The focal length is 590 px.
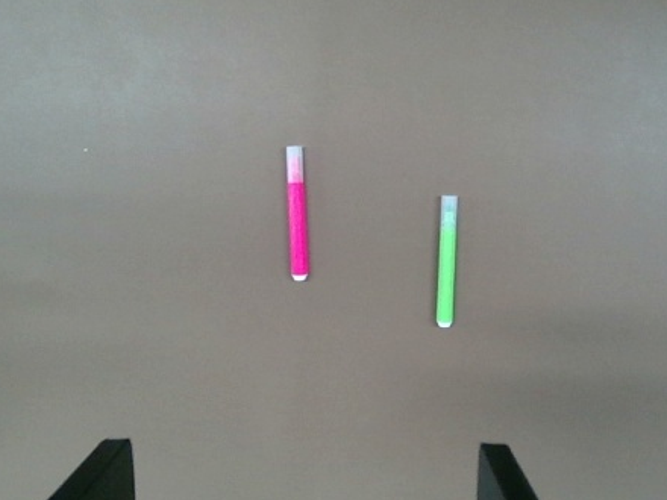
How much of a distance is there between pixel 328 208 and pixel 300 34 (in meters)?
0.170

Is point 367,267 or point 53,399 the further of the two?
point 53,399

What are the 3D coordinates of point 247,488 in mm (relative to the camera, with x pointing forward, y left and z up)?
(633, 92, -256)

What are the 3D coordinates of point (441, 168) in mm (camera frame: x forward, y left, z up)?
(573, -107, 80)

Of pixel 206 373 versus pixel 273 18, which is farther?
pixel 206 373

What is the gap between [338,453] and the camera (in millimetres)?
622

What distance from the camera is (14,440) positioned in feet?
2.096

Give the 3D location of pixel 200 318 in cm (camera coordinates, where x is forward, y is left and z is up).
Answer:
(60.8, 13.6, -7.1)

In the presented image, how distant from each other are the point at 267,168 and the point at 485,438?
359 millimetres

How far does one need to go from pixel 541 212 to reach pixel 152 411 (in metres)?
0.452

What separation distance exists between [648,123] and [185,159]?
0.454 m

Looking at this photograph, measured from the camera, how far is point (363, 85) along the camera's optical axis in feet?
1.855

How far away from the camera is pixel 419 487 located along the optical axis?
62.3 cm

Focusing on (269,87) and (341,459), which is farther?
(341,459)

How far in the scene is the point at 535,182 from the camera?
57.0 cm

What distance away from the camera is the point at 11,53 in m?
0.578

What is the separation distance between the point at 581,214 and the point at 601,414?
0.211 metres

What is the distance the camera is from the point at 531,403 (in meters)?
0.603

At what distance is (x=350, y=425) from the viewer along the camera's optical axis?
0.617m

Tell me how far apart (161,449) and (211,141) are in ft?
1.082

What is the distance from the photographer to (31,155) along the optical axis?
59.2cm
